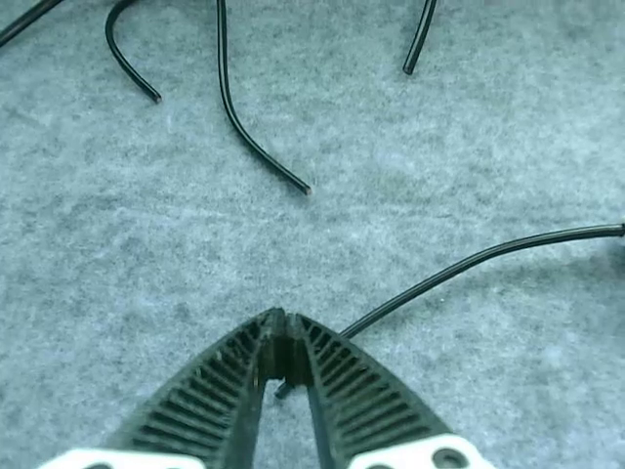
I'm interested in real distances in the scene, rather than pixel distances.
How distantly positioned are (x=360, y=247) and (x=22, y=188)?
0.472ft

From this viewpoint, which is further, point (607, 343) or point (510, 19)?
point (510, 19)

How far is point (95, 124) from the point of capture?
19.9 cm

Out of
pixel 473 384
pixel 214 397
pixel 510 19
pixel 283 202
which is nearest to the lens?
pixel 214 397

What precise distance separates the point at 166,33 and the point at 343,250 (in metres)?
0.15

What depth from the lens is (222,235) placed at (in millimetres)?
171

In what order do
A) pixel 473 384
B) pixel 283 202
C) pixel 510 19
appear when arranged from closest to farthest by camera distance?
pixel 473 384
pixel 283 202
pixel 510 19

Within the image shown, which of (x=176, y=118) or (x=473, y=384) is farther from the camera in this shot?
(x=176, y=118)

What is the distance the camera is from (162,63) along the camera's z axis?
0.702 feet

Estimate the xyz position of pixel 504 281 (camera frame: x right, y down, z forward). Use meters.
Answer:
(0.064, 0.016, 0.157)

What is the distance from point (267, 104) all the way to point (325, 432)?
15.4cm

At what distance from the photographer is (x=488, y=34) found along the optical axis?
21.1 centimetres

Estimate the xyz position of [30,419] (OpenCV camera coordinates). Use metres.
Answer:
(-0.097, 0.061, 0.145)

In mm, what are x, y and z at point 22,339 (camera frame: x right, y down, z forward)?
(-108, 37, 157)

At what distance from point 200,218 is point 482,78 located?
138 millimetres

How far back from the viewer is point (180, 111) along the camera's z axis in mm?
200

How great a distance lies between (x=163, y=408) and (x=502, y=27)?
218 millimetres

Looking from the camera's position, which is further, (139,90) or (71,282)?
(139,90)

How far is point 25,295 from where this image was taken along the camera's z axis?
0.17m

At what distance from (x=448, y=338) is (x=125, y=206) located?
134mm

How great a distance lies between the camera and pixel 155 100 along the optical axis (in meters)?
0.20

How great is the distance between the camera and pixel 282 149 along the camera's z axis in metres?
0.19

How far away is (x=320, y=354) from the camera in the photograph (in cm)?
10.3
